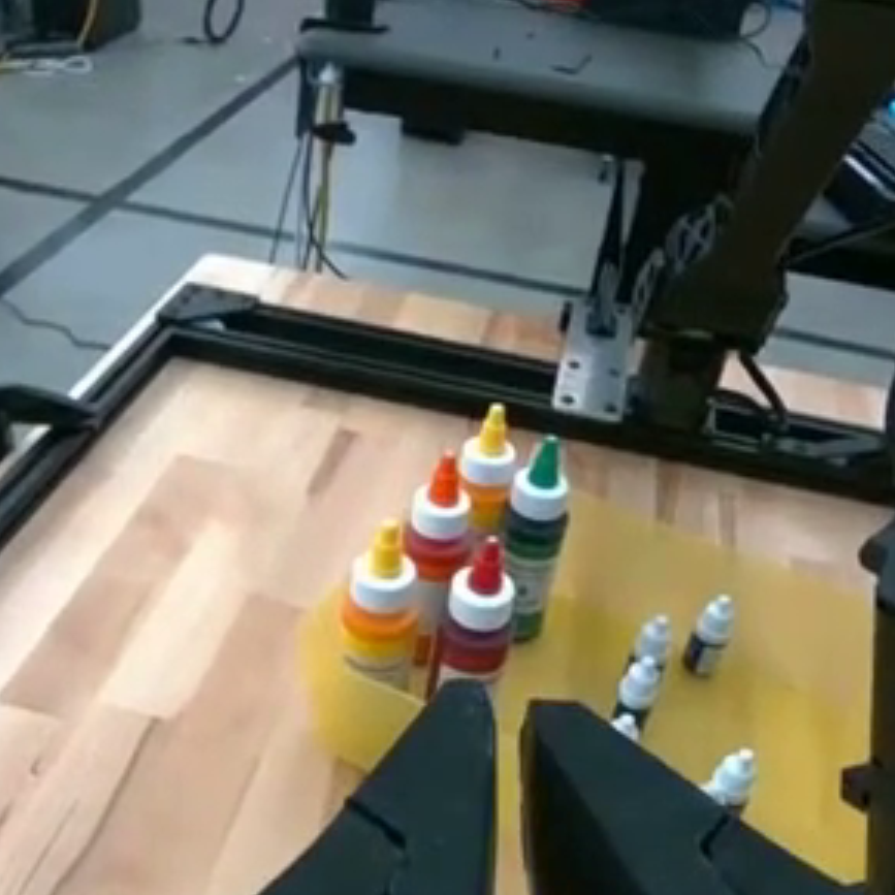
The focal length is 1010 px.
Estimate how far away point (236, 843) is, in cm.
43.0
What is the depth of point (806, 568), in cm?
63.3
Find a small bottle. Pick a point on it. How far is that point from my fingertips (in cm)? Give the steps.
Where the fingertips would meet: pixel (520, 730), depth: about 11.0 cm
Small bottle: pixel (379, 620), depth: about 43.2 cm
Ahead = object depth - fingertip depth = 43.2 - 11.0 = 32.2 cm
Right of the fingertips: about -3.1 cm
Down from the fingertips: about 0.9 cm
Straight-line distance = sqrt(ahead^2 + right^2 + down^2) = sqrt(32.2^2 + (-3.1)^2 + 0.9^2) = 32.4 cm
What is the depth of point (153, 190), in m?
3.13
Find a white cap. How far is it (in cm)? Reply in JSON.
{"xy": [642, 679], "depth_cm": 48.5}
